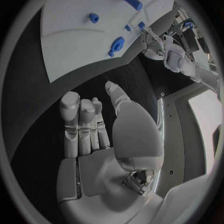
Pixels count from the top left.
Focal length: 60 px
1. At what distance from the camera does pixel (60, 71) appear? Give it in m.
Close to 0.121 metres.
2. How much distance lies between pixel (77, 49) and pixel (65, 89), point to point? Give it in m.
I get 0.158 metres.
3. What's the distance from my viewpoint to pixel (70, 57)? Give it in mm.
Roughly 113 millimetres.
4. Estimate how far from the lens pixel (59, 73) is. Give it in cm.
It's roughly 12.1 centimetres from the lens.
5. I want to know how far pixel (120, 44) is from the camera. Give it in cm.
The camera is 17.9 centimetres from pixel (120, 44).
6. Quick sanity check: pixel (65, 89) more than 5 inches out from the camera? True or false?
true
